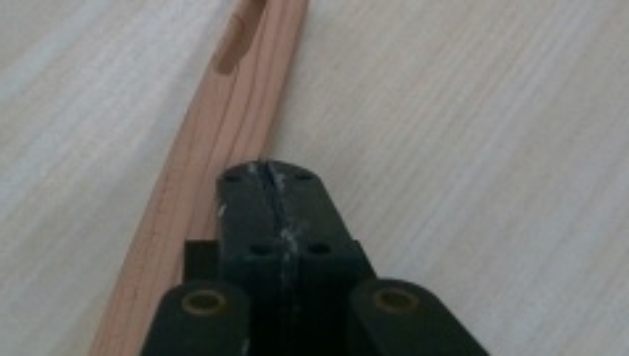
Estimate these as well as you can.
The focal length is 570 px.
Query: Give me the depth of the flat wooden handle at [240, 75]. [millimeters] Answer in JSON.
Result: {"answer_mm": 112}
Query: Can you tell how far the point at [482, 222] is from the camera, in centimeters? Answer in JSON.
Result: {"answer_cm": 14.2}
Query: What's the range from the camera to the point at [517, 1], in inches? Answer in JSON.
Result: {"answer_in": 5.9}
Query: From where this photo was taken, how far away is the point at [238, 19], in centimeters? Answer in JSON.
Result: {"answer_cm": 13.1}
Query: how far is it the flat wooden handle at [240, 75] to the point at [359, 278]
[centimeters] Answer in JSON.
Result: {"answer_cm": 5.1}
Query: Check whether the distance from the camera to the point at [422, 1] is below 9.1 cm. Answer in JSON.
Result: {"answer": false}
